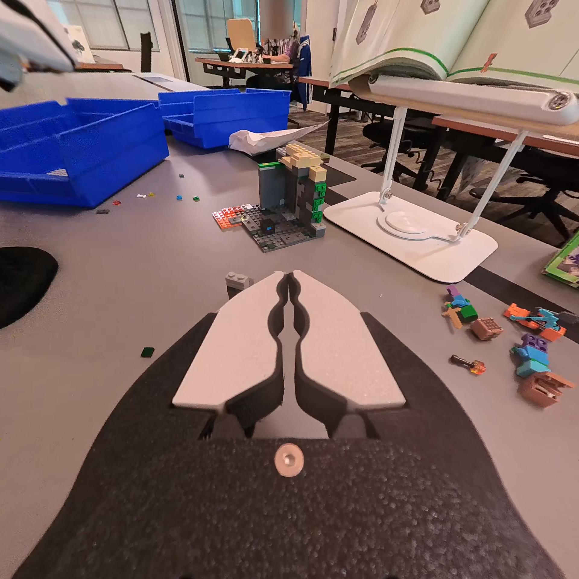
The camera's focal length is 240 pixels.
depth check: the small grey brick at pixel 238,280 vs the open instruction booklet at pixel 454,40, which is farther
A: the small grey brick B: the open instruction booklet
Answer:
B: the open instruction booklet
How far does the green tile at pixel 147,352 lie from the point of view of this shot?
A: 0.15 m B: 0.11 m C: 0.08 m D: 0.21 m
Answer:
D: 0.21 m
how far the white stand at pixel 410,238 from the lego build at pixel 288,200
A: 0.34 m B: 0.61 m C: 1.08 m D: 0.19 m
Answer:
D: 0.19 m
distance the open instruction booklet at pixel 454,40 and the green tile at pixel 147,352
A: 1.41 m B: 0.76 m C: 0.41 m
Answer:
C: 0.41 m
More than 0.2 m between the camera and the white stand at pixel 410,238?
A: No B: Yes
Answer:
B: Yes
